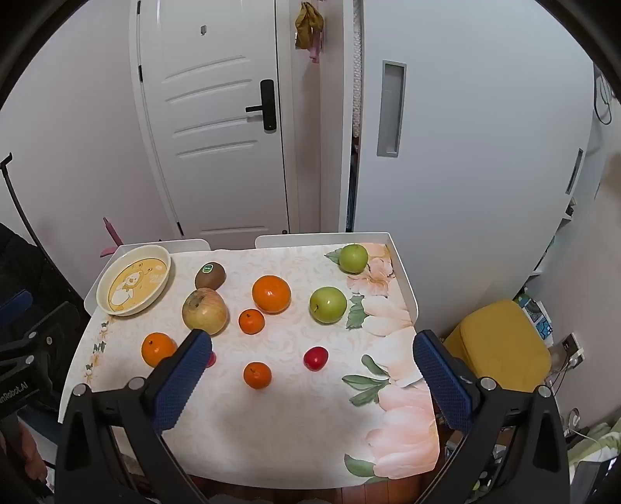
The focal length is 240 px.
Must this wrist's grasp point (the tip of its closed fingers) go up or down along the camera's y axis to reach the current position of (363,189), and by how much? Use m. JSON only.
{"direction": "up", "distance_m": 0.193}

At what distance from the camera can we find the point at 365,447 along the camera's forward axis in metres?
0.214

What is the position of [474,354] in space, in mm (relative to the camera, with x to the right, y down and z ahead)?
(519, 285, 585)

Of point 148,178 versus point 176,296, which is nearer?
point 176,296

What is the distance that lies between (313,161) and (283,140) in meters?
0.193

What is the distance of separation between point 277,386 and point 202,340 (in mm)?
223

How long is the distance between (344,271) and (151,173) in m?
1.332

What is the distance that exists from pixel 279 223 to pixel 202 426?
1.301 m

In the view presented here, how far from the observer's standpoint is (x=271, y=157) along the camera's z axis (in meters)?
1.144

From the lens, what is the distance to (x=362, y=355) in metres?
0.310

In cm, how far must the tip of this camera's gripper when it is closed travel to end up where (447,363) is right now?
7.5

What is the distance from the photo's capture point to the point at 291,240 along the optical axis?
46.4 cm

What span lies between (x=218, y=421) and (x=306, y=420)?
113 mm

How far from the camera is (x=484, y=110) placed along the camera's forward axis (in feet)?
1.056

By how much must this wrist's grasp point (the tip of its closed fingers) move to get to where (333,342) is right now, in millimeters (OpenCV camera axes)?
(31, 74, 199)

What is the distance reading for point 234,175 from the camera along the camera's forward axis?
3.951 feet

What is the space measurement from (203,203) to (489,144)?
4.661 feet

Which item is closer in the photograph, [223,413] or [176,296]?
[223,413]

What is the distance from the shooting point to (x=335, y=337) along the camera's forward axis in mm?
333

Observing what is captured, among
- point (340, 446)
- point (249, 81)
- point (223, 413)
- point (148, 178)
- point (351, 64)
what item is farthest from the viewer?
point (148, 178)

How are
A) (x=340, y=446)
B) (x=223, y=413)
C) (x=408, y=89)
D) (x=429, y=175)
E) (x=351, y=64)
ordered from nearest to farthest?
(x=340, y=446), (x=223, y=413), (x=351, y=64), (x=408, y=89), (x=429, y=175)

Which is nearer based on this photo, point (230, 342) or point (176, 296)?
point (230, 342)

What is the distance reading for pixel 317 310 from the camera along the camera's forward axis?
33.5 cm

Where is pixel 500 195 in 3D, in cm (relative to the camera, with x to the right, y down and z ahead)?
(50.6, -18.6, 46.6)

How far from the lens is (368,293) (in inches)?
15.44

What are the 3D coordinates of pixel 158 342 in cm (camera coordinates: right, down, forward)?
(-21.9, 11.1, 27.7)

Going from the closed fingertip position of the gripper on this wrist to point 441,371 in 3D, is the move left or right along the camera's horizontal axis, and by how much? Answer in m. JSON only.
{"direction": "right", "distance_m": 0.049}
